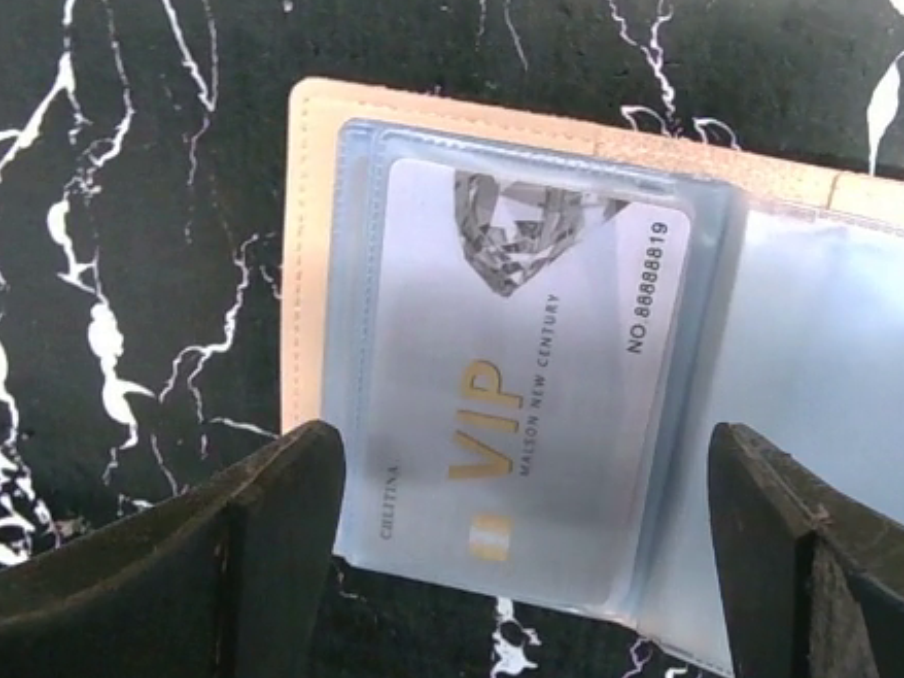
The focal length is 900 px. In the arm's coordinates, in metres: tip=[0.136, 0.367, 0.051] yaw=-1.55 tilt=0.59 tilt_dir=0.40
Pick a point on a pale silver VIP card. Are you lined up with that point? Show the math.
Pale silver VIP card: at (530, 268)
Where the gripper would land: (554, 389)
Error right in the picture ≈ -0.005 m
Error up in the picture ≈ 0.023 m
Picture right, in the arm's axes = (cos(yaw), sin(yaw)) = (cos(-1.55), sin(-1.55)) = (0.021, -1.000)
Picture up, in the arm's axes = (-sin(yaw), cos(yaw)) = (1.000, 0.021)
Move = error right · picture right + error up · picture up = -0.005 · (0.021, -1.000) + 0.023 · (1.000, 0.021) = (0.023, 0.005) m
Target = tip + move = (0.136, 0.367) + (0.023, 0.005) = (0.159, 0.372) m
Distance to move = √(0.023² + 0.005²) = 0.024 m
Lined up (within 0.02 m)? 0.024 ≥ 0.02, so no
